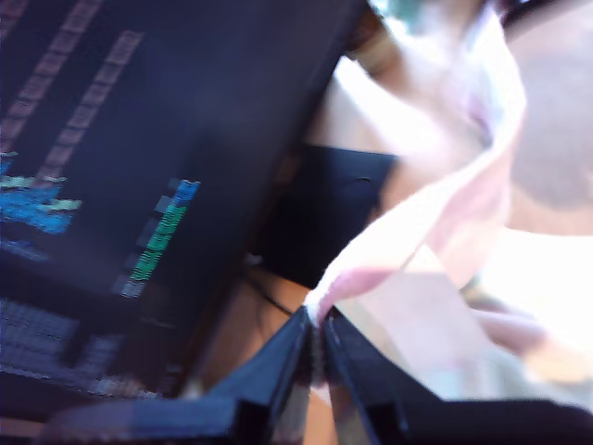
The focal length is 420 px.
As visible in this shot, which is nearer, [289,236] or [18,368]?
[18,368]

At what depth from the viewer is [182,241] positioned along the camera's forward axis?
1.169 ft

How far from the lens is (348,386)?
3.43 inches

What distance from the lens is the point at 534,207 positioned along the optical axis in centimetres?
37.8

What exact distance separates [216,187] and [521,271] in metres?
0.273

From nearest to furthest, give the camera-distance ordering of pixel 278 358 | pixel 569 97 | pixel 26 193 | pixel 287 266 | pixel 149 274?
pixel 278 358, pixel 26 193, pixel 149 274, pixel 569 97, pixel 287 266

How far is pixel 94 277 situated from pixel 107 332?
0.150 ft

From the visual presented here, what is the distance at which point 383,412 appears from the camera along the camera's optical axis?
65mm

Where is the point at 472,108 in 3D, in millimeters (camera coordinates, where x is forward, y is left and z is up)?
(461, -185, 130)

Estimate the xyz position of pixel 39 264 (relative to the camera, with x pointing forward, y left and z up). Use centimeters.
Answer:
(29.5, 18.5, -2.6)

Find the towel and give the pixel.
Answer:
(436, 213)

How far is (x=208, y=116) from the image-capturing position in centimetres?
35.3

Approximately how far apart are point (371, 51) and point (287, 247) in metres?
0.276

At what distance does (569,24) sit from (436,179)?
0.685ft

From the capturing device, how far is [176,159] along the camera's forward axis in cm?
34.1

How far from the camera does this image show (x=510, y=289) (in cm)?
35.7

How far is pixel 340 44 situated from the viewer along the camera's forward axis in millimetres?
436

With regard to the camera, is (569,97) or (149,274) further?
(569,97)
